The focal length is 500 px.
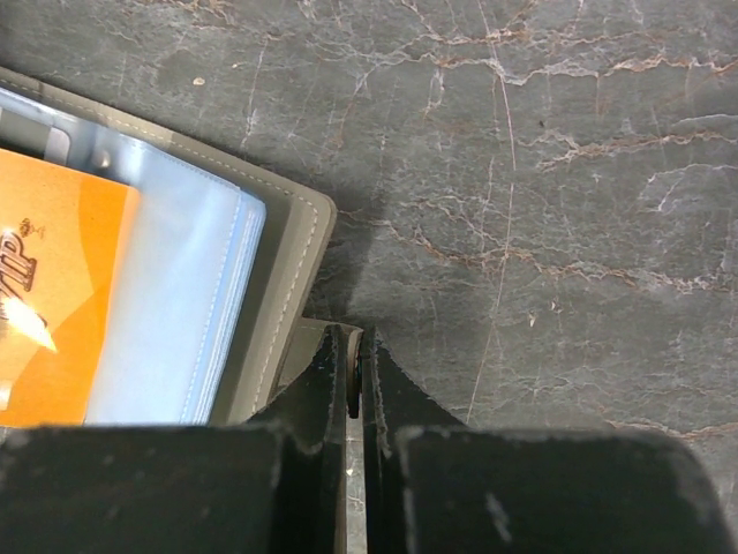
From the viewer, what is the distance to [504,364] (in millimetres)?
153

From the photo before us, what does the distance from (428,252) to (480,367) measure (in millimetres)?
39

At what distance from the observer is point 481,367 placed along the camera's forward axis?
6.04 inches

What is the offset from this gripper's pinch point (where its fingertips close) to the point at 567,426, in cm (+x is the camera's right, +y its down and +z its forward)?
(6.5, 2.9, 0.5)

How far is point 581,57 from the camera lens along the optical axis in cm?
13.9

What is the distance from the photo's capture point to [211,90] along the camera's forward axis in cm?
14.6

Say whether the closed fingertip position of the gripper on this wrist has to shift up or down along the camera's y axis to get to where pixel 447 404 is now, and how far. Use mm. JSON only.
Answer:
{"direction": "down", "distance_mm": 23}

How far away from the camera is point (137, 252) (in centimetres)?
14.7

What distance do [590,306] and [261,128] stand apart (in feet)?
0.36

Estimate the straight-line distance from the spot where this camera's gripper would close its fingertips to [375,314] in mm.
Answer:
9

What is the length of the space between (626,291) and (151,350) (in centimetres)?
14.4

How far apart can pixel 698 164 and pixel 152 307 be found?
0.537ft

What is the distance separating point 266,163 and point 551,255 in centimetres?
8.8

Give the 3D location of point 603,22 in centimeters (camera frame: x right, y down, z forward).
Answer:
(6.5, -7.0, 13.7)

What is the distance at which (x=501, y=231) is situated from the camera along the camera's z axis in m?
0.15

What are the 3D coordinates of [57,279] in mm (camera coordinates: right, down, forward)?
(-91, 1, 144)

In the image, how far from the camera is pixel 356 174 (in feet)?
0.48

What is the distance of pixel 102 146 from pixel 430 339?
114 millimetres

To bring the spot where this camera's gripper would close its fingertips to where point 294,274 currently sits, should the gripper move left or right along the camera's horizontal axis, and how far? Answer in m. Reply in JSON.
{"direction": "left", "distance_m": 0.019}

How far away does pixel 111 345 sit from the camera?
152 mm

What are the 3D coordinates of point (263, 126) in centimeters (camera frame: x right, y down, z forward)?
(-3.1, -4.4, 14.6)

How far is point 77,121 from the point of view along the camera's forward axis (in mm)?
145
